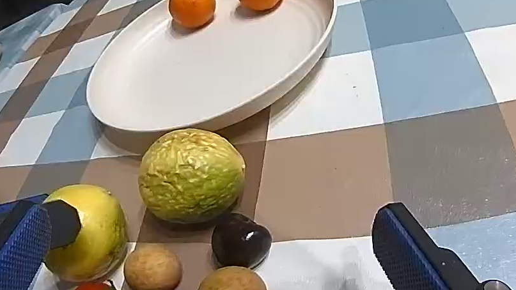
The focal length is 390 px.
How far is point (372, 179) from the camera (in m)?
0.170
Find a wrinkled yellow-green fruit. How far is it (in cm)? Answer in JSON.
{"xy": [191, 171], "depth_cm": 16.7}
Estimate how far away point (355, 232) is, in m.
0.155
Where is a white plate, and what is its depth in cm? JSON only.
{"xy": [162, 76], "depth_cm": 30.7}
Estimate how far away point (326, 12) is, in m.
0.261
